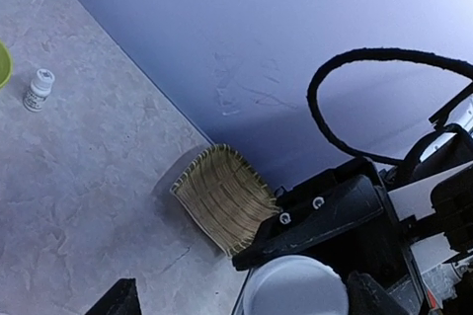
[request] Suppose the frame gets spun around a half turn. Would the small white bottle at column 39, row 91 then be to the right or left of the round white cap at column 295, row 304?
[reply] Right
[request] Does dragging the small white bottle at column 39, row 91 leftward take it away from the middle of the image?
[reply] Yes
